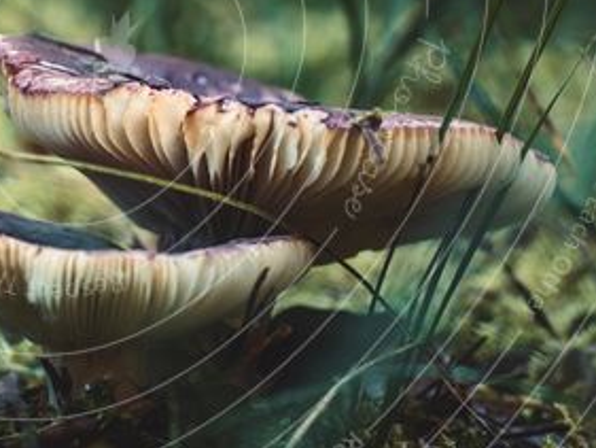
**Measure longest side of the mushroom cap seen at [257, 151]. (in cm) Reply in plain English.**
9.0cm, roughly.

**So how far away from us is the mushroom cap seen at [257, 151] in this picture (cm)? Reply in plain English.**
About 30.8cm.

